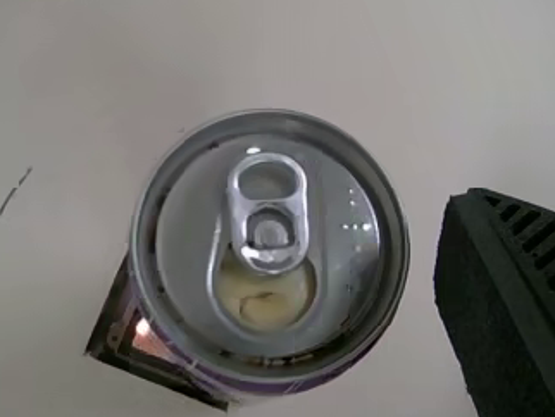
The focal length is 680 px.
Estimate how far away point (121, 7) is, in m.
0.321
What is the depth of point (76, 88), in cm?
30.4
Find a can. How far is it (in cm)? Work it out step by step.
Pixel: (276, 254)
Opposite edges: (186, 136), (349, 367)
Apparent size = √((349 − 186)² + (367 − 136)²) = 283 px
Actual size ≈ 5.4 cm
Distance = focal length × actual size / apparent size = 680 × 5.4 / 283 = 13.0 cm
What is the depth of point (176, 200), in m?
0.133
